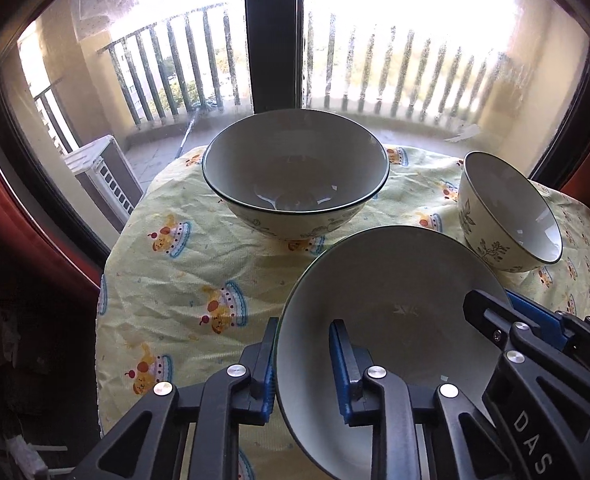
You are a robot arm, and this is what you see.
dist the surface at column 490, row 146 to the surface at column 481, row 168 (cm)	226.9
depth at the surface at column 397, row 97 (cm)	160.2
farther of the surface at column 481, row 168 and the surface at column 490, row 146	surface at column 490, row 146
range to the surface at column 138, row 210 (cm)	20.1
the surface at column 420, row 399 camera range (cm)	5.6
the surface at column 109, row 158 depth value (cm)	92.6
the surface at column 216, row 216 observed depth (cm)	21.4
